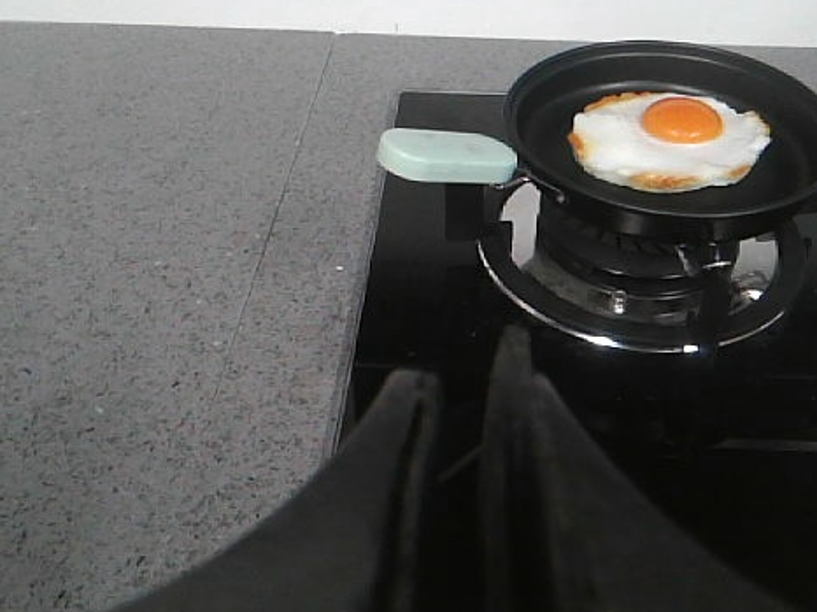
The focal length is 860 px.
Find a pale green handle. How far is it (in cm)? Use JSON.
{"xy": [411, 151], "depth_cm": 34.5}
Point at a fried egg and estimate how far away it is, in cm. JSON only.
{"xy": [640, 141], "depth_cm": 43.3}
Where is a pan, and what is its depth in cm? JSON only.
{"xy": [788, 181], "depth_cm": 41.5}
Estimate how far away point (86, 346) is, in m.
0.419
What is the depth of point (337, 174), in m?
0.541
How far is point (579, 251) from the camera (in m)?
0.438
